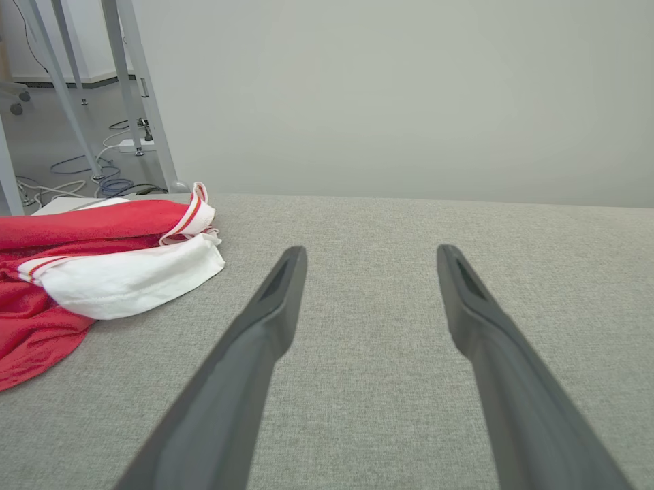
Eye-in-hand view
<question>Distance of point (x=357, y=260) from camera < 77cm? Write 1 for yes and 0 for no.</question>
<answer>1</answer>
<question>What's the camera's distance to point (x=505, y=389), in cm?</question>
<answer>approximately 6.0cm</answer>
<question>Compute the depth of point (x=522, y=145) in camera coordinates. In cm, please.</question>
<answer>approximately 60.3cm</answer>
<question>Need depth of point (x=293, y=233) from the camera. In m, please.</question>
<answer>approximately 0.371m</answer>
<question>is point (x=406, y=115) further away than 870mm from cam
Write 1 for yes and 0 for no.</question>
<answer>0</answer>
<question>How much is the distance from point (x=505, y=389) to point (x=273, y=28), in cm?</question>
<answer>approximately 63.6cm</answer>
